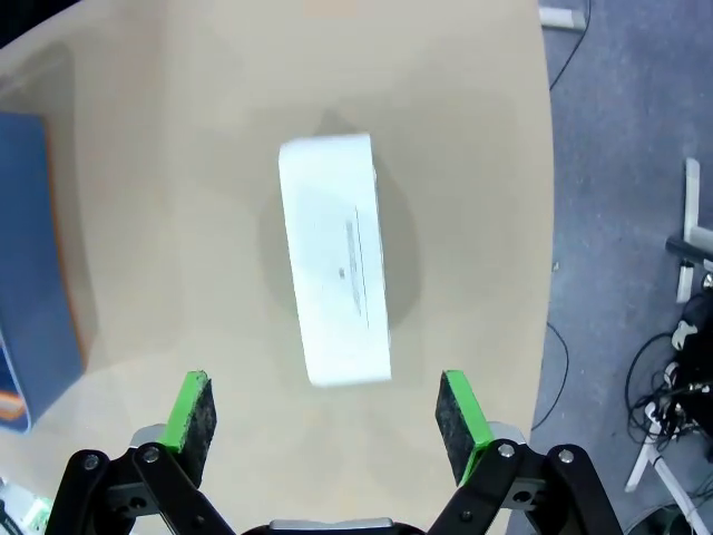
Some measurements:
Relative to the camera, pixel 382,25 sits at a depth of 0.23 m.
Seen from the camera, pixel 478,245 lies at a depth of 0.27 m.
As far as I can tell, pixel 651,460 is 1.25 m from the camera.
Pixel 156,332 sits 0.31 m from the camera.
distance from pixel 382,25 to pixel 344,143 is roughly 0.11 m
